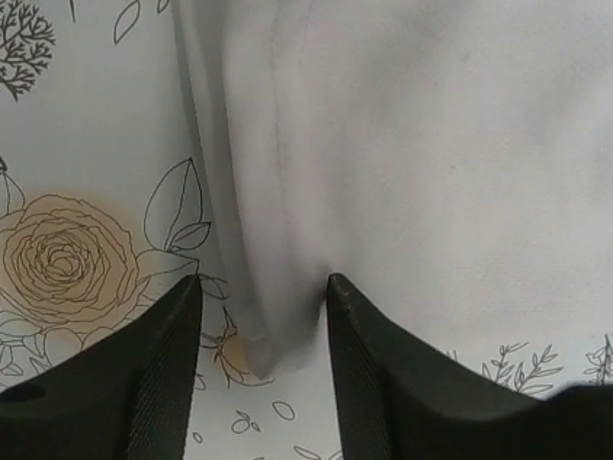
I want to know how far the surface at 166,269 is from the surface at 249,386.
4.4cm.
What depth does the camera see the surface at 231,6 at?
12.3cm.
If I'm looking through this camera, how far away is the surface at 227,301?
15.4cm.
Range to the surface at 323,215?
14.6cm.
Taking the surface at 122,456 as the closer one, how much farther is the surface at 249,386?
9.6cm.
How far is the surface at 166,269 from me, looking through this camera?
14.8cm.
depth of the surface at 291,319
15.5cm.
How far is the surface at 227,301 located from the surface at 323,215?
3.5cm.
